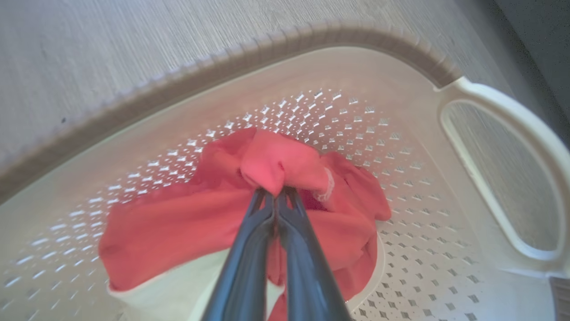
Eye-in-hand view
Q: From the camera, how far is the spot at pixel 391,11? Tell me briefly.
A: About 32.3cm.
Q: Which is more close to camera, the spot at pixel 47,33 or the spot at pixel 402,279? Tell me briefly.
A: Closer: the spot at pixel 402,279
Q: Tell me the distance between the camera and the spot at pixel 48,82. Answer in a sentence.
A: The camera is 23.3cm from the spot at pixel 48,82.
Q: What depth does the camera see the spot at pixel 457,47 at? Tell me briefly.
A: Depth: 33.2cm.
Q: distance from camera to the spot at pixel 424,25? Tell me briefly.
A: Around 32.9cm.
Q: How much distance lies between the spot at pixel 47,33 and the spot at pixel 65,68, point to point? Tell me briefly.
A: Just about 5.5cm.
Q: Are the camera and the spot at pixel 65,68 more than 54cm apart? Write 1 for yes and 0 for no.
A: 0
